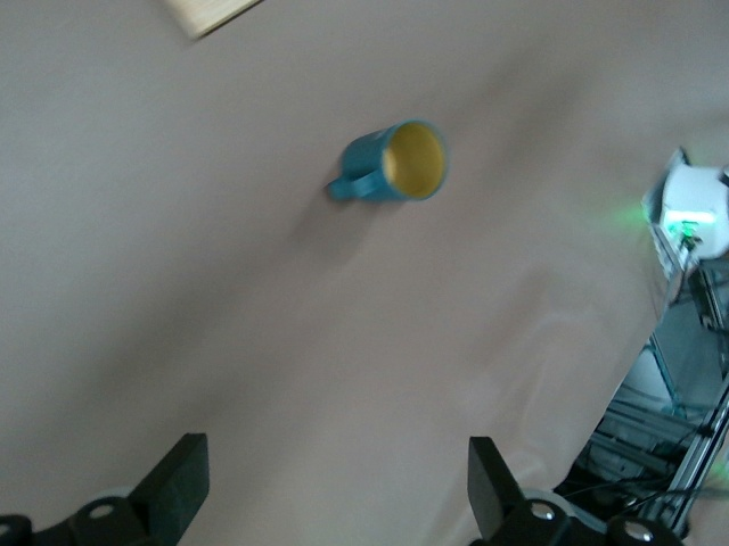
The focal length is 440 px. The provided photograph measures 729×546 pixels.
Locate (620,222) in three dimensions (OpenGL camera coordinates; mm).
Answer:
(475, 105, -826)

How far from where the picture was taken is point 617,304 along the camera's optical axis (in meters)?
0.855

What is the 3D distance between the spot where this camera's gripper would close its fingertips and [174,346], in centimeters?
32.4

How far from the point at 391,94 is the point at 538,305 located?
41.3 centimetres

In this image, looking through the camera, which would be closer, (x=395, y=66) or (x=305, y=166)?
(x=305, y=166)

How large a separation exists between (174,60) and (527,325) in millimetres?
606

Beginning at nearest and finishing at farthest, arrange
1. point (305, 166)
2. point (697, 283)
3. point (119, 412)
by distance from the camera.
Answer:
point (119, 412)
point (305, 166)
point (697, 283)

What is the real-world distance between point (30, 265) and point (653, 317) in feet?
3.484

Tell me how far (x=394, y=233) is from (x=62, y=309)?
359 mm

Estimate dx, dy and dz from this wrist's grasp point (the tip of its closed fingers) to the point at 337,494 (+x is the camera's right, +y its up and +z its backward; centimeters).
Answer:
(-2.8, -21.1, -39.0)

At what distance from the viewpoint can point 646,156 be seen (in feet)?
2.796

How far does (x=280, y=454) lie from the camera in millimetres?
506

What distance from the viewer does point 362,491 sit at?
22.62 inches

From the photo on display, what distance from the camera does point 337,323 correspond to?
528 mm

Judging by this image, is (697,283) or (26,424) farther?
(697,283)

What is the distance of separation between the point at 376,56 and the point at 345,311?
0.997 ft

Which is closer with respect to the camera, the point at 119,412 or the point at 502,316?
the point at 119,412

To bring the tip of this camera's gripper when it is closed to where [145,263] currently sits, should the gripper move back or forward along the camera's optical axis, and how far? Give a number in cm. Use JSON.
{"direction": "forward", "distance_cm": 24.7}

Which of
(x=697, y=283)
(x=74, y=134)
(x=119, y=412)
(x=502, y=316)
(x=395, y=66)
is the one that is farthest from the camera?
(x=697, y=283)

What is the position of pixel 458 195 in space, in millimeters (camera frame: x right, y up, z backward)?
(125, 114, -608)

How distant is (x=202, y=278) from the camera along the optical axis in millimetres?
441

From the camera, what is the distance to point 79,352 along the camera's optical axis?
39.1 centimetres

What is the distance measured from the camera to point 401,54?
0.535m

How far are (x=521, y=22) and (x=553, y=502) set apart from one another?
0.700 metres

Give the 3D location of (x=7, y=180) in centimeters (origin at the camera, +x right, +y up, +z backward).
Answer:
(-29.1, 7.9, -35.3)

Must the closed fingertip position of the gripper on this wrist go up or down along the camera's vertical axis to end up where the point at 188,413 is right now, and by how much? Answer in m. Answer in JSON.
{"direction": "down", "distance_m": 0.076}

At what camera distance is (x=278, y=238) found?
1.570 feet
